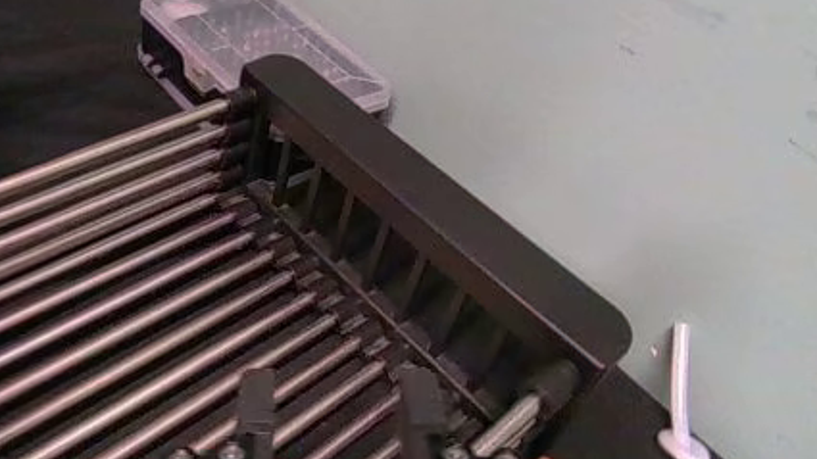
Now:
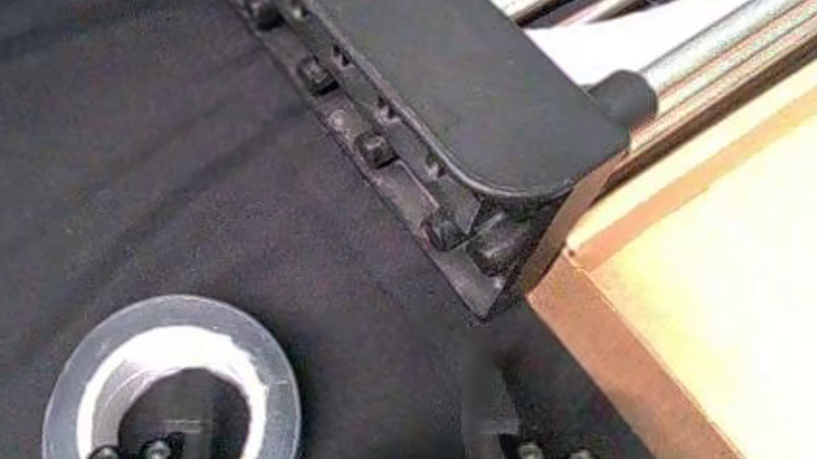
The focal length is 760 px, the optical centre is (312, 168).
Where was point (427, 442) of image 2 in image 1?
out of view
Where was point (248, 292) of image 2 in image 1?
out of view
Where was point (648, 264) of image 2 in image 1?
out of view
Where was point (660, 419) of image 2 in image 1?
out of view
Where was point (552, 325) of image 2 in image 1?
out of view
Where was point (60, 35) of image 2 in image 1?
out of view
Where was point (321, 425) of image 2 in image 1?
out of view
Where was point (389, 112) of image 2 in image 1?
out of view
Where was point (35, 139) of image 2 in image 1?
out of view
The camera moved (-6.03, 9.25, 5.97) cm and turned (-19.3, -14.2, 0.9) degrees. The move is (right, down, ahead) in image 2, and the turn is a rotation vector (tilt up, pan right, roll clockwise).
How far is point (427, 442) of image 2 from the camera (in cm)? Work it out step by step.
Same point in image 1: out of view, so can't triangulate
Depth ≈ 19.0 cm
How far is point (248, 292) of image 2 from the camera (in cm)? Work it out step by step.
Same point in image 1: out of view, so can't triangulate
Depth ≈ 21.2 cm
